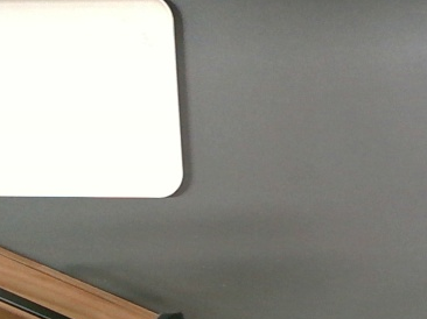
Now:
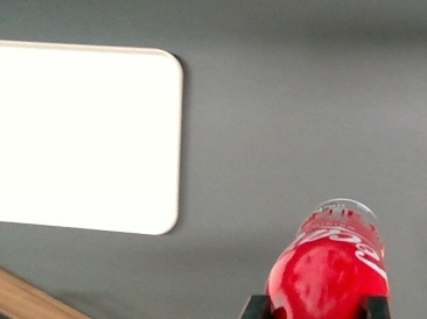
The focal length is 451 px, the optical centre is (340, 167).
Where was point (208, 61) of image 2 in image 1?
[201, 2]
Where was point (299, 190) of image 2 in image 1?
[313, 138]
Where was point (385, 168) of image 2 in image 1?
[405, 107]
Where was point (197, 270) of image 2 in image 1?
[211, 232]
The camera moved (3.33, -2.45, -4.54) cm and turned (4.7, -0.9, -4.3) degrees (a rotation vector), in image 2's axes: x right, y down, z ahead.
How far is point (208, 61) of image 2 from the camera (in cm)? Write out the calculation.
Same point in image 1: (201, 2)
Lens distortion: small
Without the rotation = (201, 2) rotated by (-4.7, 0.9, 4.3) degrees = (223, 34)
Shift in y = 34 − 61 = -27 px
Pixels from centre = 34 − 167 = -133 px
Depth = (focal length × move down − pixels from centre × move ahead) / shift = (451 × (-2.45) − (-133) × (-4.54)) / (-27) = (-1104.95 − 603.82) / (-27) = -1708.77 / (-27) = 63.3 cm
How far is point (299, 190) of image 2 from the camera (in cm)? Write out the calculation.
Same point in image 1: (313, 138)
Lens distortion: small
Without the rotation = (313, 138) rotated by (-4.7, 0.9, 4.3) degrees = (321, 173)
Shift in x = 321 − 299 = 22 px
Pixels from centre = 321 − 340 = -19 px
Depth = (focal length × move right − pixels from centre × move ahead) / shift = (451 × 3.33 − (-19) × (-4.54)) / 22 = (1501.83 − 86.26) / 22 = 1415.57 / 22 = 64.3 cm
